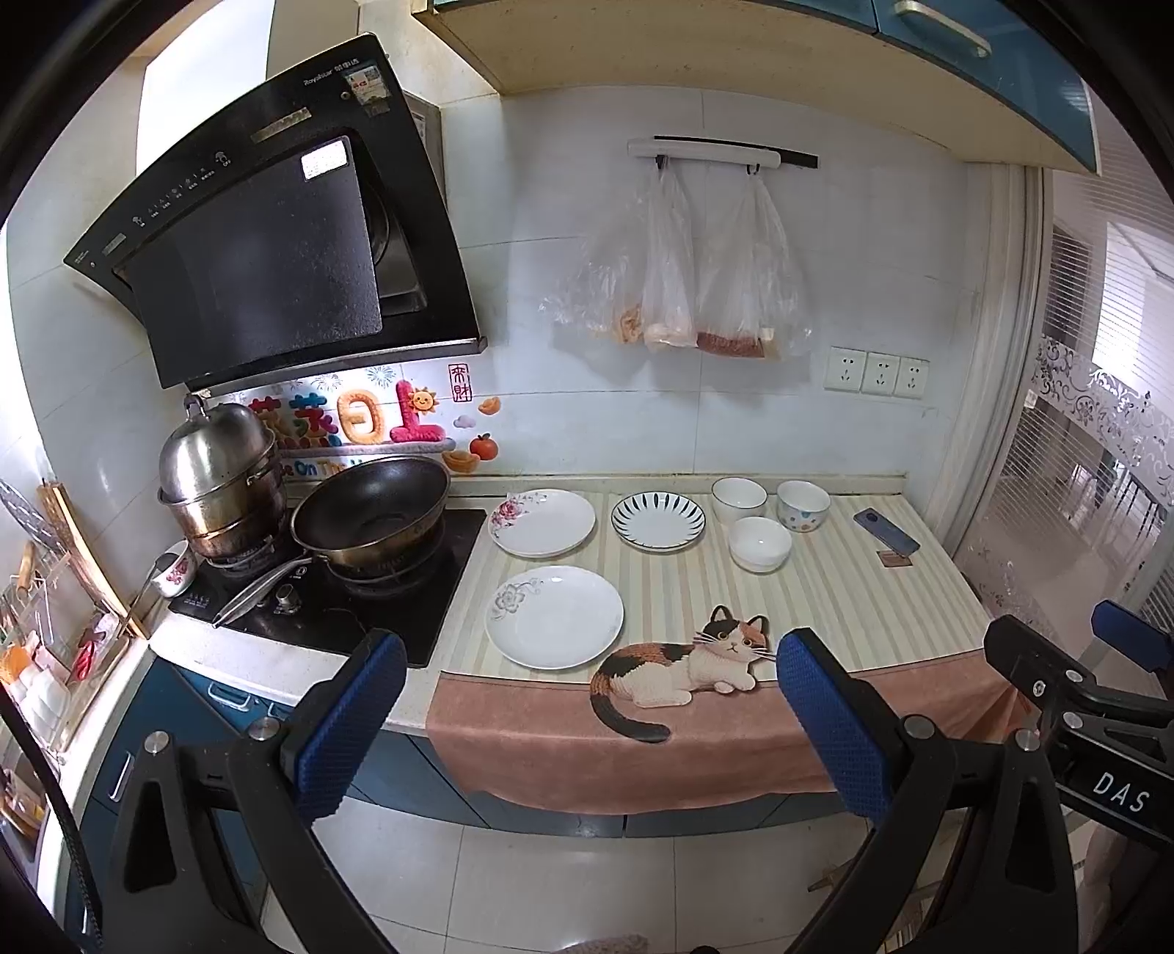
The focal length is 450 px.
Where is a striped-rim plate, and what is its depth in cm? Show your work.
Position in the image: (659, 519)
Edge pixels: (611, 522), (706, 522)
Span in pixels = 706 - 611 = 95 px
Actual span ≈ 18.1 cm
Distance from the camera = focal length · actual span / span in pixels = 450 · 18.1 / 95 = 85.7 cm
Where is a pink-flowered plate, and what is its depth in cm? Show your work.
Position in the image: (544, 523)
Edge pixels: (489, 524), (595, 524)
Span in pixels = 595 - 489 = 106 px
Actual span ≈ 20.5 cm
Distance from the camera = focal length · actual span / span in pixels = 450 · 20.5 / 106 = 87.0 cm
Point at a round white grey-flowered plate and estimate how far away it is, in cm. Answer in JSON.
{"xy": [555, 617], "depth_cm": 67.6}
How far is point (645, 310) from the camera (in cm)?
66.6
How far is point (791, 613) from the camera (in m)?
0.653
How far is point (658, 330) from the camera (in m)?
0.662
